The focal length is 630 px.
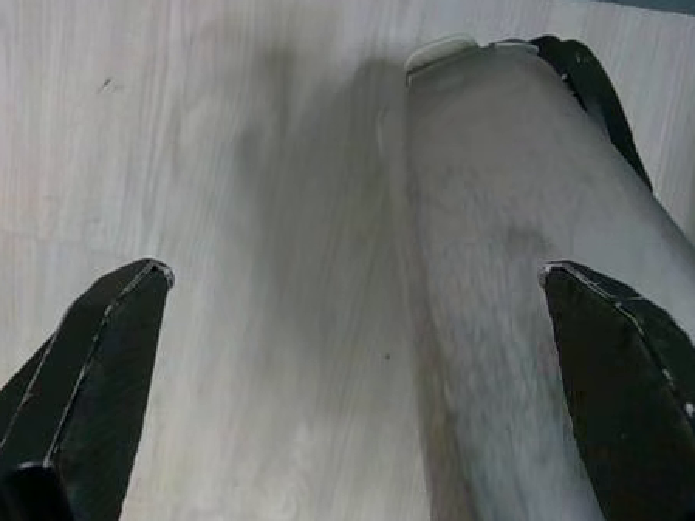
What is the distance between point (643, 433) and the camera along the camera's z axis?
0.082 meters

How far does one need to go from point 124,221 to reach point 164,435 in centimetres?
19.0

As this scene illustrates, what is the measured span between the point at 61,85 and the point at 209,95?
5.00 inches

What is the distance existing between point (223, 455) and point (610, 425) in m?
0.514

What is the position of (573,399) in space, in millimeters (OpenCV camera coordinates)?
(35, 22, 102)

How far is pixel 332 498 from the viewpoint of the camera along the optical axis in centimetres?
56.5

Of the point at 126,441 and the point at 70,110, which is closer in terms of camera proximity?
the point at 126,441

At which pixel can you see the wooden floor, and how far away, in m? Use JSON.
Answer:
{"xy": [53, 125], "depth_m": 0.513}

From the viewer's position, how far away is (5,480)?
0.065 meters

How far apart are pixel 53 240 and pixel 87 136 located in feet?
0.309

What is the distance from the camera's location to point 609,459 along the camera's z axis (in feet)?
0.295

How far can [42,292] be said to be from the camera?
0.538m

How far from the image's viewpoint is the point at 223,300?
0.531m

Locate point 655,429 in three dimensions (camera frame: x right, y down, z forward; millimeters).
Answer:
(37, 20, 79)

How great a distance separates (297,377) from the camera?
21.38 inches

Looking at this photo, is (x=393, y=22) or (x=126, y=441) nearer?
(x=126, y=441)

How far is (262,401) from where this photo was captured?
1.800ft

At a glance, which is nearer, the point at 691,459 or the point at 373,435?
the point at 691,459
